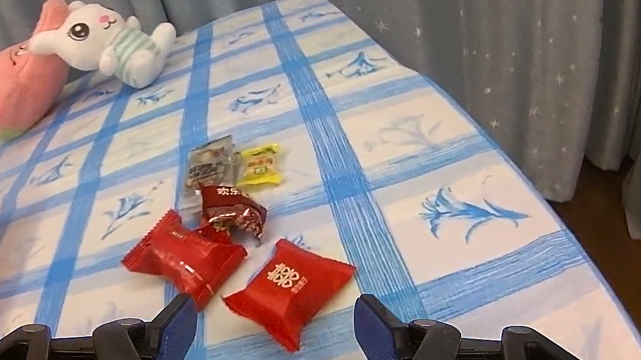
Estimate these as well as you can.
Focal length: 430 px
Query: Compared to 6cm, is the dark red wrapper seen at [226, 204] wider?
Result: No
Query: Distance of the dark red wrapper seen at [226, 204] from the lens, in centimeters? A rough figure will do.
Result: I'd say 28cm.
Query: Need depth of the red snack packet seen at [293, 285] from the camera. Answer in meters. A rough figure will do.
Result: It's 0.21m away.
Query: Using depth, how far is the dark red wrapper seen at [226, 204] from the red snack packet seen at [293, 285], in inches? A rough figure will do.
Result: Around 3in, point to point.
